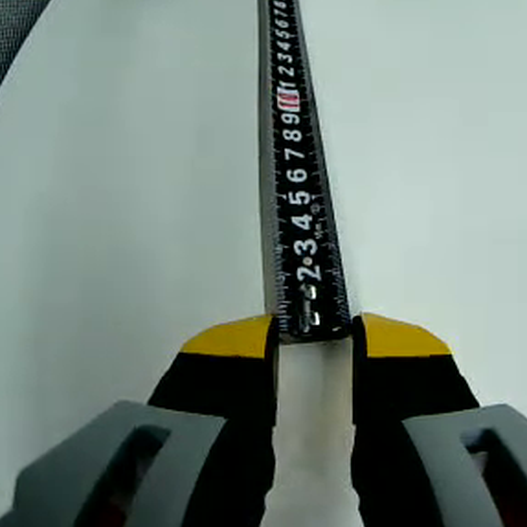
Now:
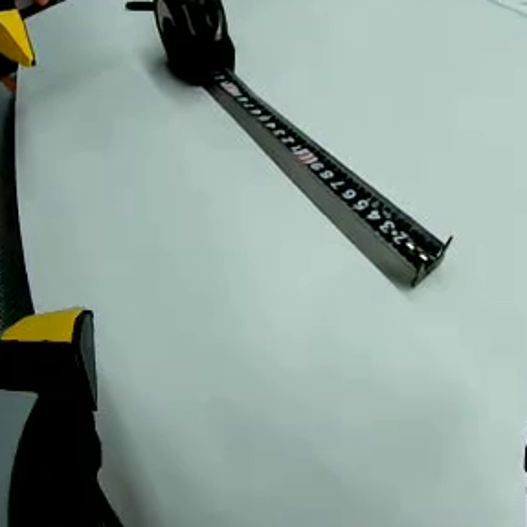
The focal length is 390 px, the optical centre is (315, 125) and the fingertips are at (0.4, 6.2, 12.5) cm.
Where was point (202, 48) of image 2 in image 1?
out of view
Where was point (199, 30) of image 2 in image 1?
out of view
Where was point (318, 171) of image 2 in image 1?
[285, 125]
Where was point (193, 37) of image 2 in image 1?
out of view
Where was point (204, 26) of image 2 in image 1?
out of view
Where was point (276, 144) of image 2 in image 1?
[269, 69]
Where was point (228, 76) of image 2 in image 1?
out of view
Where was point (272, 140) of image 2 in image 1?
[269, 63]
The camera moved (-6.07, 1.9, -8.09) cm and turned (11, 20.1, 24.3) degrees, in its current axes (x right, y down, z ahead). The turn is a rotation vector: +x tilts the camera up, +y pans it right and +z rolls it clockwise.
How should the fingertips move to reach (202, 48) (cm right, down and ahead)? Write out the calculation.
In image 1: out of view, so can't triangulate
Depth ≈ 30.4 cm
Right of the camera ≈ -9.2 cm
Down from the camera ≈ -6.2 cm
Offset = (right, down, depth) - fingertips = (-9.2, -6.2, 30.4) - (0.4, 6.2, 12.5) = (-9.6, -12.4, 17.9) cm
Between the fingers? no
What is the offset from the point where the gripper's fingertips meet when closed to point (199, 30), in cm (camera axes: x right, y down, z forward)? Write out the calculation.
In image 1: out of view, so can't triangulate
Depth ≈ 29.7 cm
Right of the camera ≈ -9.4 cm
Down from the camera ≈ -7.6 cm
Offset = (right, down, depth) - fingertips = (-9.4, -7.6, 29.7) - (0.4, 6.2, 12.5) = (-9.8, -13.8, 17.2) cm
Between the fingers? no
